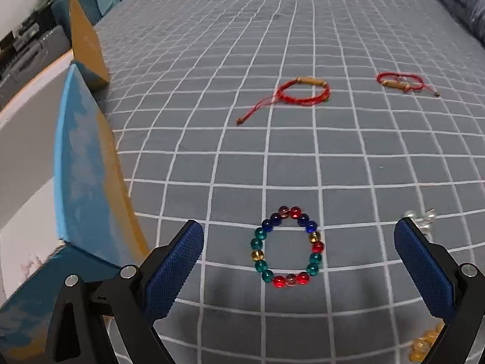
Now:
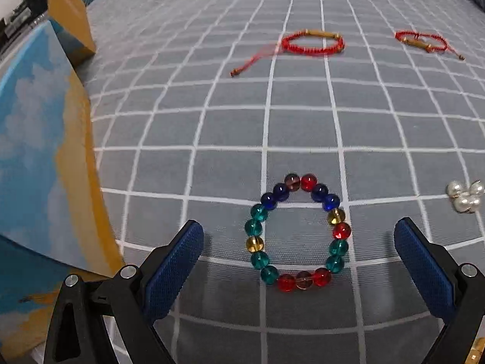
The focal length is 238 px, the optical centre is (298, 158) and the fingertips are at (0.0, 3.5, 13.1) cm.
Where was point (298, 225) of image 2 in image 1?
[288, 242]
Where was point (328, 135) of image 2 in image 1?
[311, 176]
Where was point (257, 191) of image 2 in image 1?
[259, 218]
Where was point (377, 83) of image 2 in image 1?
[354, 129]
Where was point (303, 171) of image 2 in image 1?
[292, 204]
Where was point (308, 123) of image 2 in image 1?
[296, 167]
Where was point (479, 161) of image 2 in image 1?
[436, 192]
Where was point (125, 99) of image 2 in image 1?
[148, 137]
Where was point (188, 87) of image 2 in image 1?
[202, 131]
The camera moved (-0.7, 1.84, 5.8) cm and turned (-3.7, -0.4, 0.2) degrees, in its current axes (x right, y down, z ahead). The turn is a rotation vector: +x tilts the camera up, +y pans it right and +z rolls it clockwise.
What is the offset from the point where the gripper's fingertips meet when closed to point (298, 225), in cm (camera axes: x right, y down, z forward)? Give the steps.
Same point in image 1: (288, 242)
Lens distortion: small
With the camera's turn undone = (288, 242) rotated by (3.7, 0.4, -0.2) degrees = (290, 225)
Shift in x = 290 - 298 = -8 px, too small to triangulate
Depth: about 13.1 cm
Right of the camera = (x - centre x) * depth / focal length = (298 - 298) * 13.1 / 238 = 0.0 cm
Down from the camera = (y - centre y) * depth / focal length = (225 - 158) * 13.1 / 238 = 3.7 cm
From the fingertips = (right, down, depth) - fingertips = (0.0, 3.7, 13.1) - (0.0, 3.5, 13.1) = (0.0, 0.2, 0.0) cm
Between the fingers? yes
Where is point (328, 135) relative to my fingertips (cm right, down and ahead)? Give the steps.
Same point in image 1: (311, 176)
Lens distortion: small
With the camera's turn undone = (311, 176) rotated by (3.7, 0.4, -0.2) degrees = (313, 161)
Shift in y = 161 - 135 = 26 px
Pixels from centre = 161 - 158 = 3 px
Depth = (focal length * move down - pixels from centre * move ahead) / shift = (238 * 1.84 - 3 * 5.8) / 26 = (437.92 - 17.4) / 26 = 420.52 / 26 = 16.2 cm
Right of the camera = (x - centre x) * depth / focal length = (328 - 298) * 16.2 / 238 = 2.0 cm
Down from the camera = (y - centre y) * depth / focal length = (135 - 158) * 16.2 / 238 = -1.6 cm
From the fingertips = (right, down, depth) - fingertips = (2.0, -1.6, 16.2) - (0.0, 3.5, 13.1) = (2.0, -5.1, 3.1) cm
Between the fingers? no
